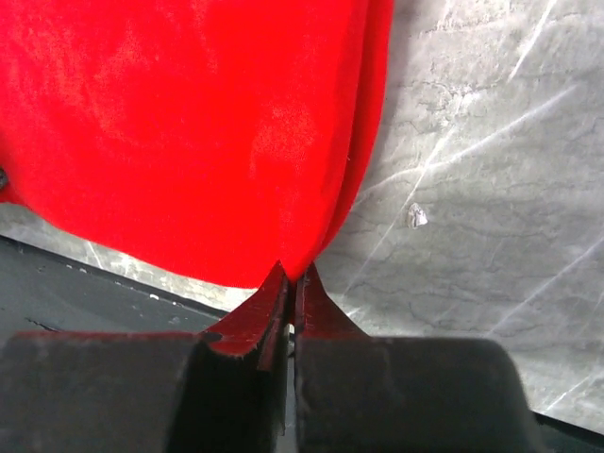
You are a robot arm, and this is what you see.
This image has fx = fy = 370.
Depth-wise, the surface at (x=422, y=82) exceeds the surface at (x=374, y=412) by 3.0 inches.
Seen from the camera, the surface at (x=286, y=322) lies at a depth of 3.4 inches.
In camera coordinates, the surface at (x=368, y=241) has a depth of 5.3 inches.
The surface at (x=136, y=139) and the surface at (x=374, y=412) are 5.8 inches apart.
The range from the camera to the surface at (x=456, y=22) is 3.8 inches.
